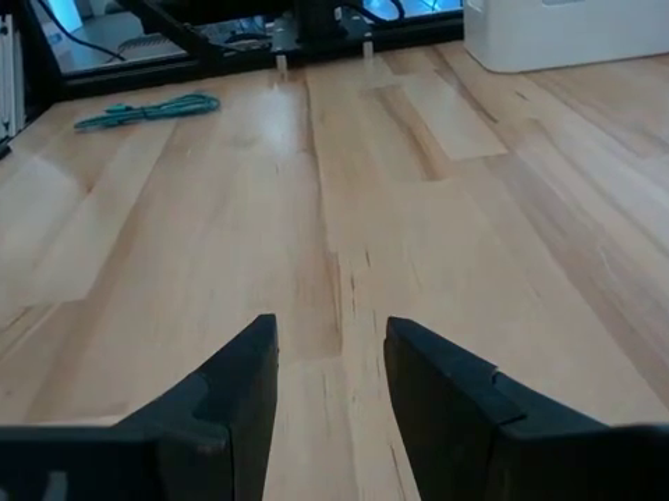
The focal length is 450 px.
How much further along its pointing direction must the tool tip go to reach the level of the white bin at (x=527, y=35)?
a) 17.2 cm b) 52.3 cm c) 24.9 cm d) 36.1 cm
d)
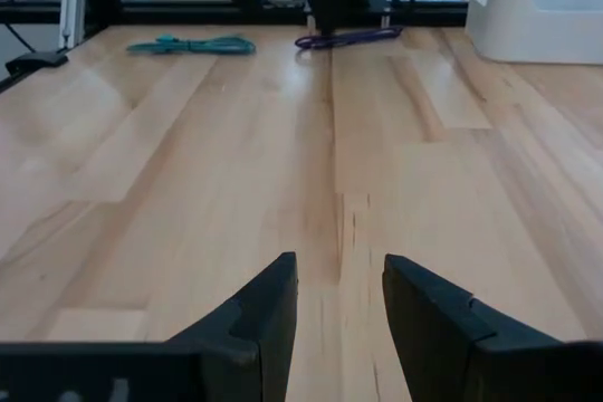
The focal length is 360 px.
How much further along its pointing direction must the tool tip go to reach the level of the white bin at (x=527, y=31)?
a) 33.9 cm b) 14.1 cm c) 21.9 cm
a)
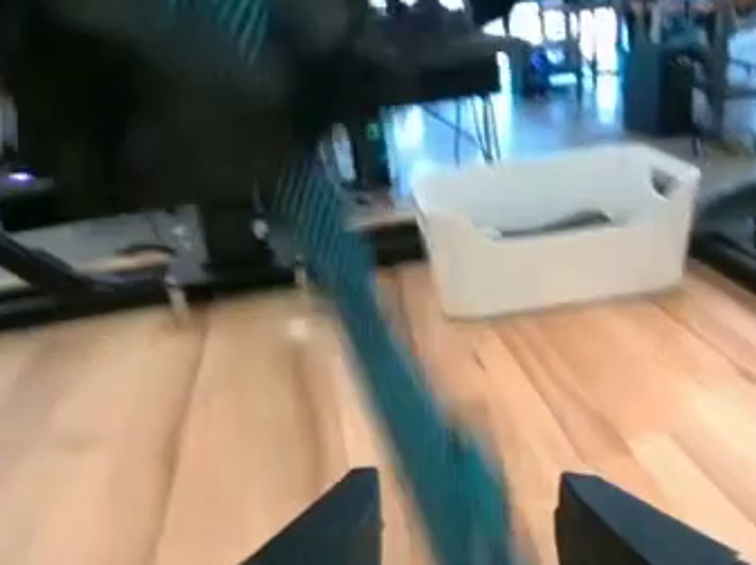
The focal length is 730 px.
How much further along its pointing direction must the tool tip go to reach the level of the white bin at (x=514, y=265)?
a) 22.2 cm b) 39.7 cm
b)
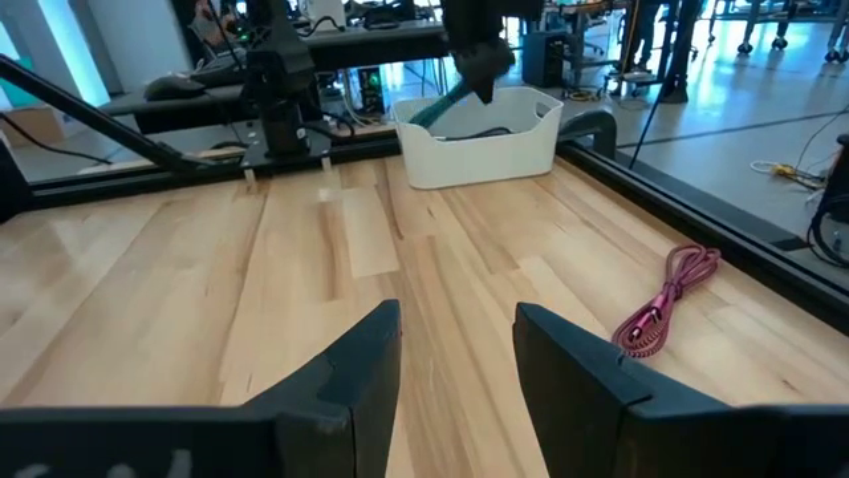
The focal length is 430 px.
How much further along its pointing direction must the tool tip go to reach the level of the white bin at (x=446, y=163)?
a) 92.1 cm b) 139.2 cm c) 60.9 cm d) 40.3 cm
d)
